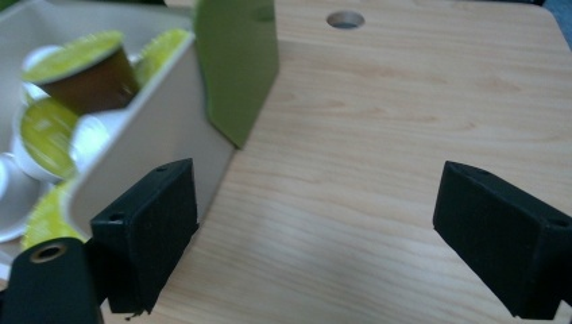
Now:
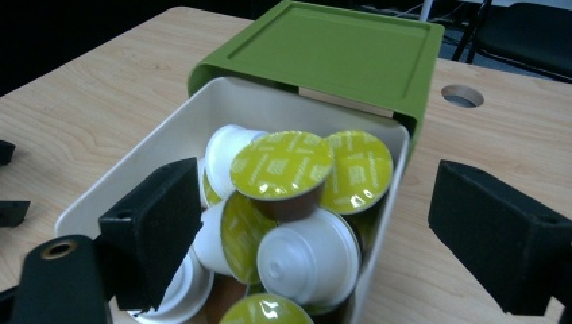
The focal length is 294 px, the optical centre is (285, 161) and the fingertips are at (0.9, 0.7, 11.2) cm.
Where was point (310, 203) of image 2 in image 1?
[111, 93]
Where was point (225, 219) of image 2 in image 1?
[29, 119]
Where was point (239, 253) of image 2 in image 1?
[55, 152]
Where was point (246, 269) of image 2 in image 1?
[65, 167]
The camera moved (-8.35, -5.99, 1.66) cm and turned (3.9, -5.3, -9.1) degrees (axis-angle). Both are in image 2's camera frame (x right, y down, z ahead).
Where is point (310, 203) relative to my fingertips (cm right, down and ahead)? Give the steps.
In image 1: (111, 93)
Lens distortion: small
Without the rotation = (111, 93) rotated by (-3.9, 5.3, 9.1) degrees = (159, 94)
Shift in x = 159 - 310 = -151 px
Pixels from centre = 159 - 285 = -126 px
Depth = (focal length × move right - pixels from centre × move ahead) / shift = (294 × (-8.35) - (-126) × 1.66) / (-151) = (-2454.9 - (-209.16)) / (-151) = -2245.74 / (-151) = 14.9 cm
Right of the camera = (x - centre x) × depth / focal length = (310 - 285) × 14.9 / 294 = 1.3 cm
Down from the camera = (y - centre y) × depth / focal length = (203 - 161) × 14.9 / 294 = 2.1 cm
From the fingertips = (right, down, depth) - fingertips = (1.3, 2.1, 14.9) - (0.9, 0.7, 11.2) = (0.4, 1.4, 3.7) cm
If I closed now, would that point be between the fingertips? no
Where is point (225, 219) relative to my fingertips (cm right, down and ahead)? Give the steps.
In image 1: (29, 119)
Lens distortion: small
Without the rotation = (29, 119) rotated by (-3.9, 5.3, 9.1) degrees = (83, 107)
Shift in x = 83 - 225 = -142 px
Pixels from centre = 83 - 285 = -202 px
Depth = (focal length × move right - pixels from centre × move ahead) / shift = (294 × (-8.35) - (-202) × 1.66) / (-142) = (-2454.9 - (-335.32)) / (-142) = -2119.58 / (-142) = 14.9 cm
Right of the camera = (x - centre x) × depth / focal length = (225 - 285) × 14.9 / 294 = -3.0 cm
Down from the camera = (y - centre y) × depth / focal length = (219 - 161) × 14.9 / 294 = 2.9 cm
From the fingertips = (right, down, depth) - fingertips = (-3.0, 2.9, 14.9) - (0.9, 0.7, 11.2) = (-3.9, 2.2, 3.7) cm
If I closed now, would that point be between the fingertips? no
